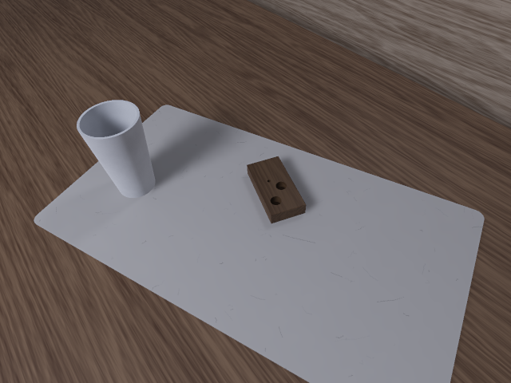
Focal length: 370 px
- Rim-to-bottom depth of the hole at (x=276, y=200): 0.4 in
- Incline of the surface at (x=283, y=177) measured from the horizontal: 1 deg
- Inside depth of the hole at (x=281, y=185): 0.4 in
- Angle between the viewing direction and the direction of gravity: 40 deg
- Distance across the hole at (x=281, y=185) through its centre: 0.5 in
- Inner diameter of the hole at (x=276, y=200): 0.5 in
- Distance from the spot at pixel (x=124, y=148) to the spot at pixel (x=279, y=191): 7.6 in
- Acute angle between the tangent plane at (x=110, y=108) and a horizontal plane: 85 deg
